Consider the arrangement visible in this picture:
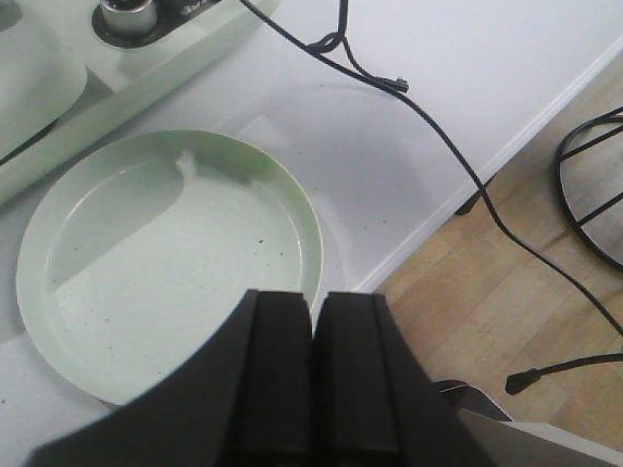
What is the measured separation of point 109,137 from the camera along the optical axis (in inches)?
15.18

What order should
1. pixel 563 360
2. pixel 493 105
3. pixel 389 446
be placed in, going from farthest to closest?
1. pixel 563 360
2. pixel 493 105
3. pixel 389 446

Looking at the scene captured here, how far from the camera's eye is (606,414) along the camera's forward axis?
1166 mm

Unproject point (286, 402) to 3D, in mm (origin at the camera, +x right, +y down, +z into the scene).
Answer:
(-4, 25, 81)

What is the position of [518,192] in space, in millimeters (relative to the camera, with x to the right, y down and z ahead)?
(532, -105, 1371)

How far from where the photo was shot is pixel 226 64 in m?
0.43

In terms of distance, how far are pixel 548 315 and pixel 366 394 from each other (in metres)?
1.28

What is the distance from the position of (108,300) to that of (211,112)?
0.524 feet

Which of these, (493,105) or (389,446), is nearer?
(389,446)

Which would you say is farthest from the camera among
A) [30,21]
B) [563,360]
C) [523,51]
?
[563,360]

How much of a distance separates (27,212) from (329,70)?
9.81 inches

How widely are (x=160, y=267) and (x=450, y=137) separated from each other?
241mm

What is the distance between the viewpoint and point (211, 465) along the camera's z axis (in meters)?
0.06

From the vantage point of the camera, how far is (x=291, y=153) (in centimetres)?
39.9

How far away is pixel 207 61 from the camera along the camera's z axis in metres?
0.39

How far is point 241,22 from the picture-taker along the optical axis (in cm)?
38.0

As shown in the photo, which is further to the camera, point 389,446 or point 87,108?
point 87,108

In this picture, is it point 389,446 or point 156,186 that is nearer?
point 389,446

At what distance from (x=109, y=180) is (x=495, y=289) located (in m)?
1.06

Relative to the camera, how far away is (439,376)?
115.8 centimetres

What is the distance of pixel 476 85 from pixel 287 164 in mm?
180

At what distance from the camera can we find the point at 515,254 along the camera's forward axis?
1.29 metres

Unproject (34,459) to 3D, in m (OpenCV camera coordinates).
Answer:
(-0.032, 0.026, 0.064)
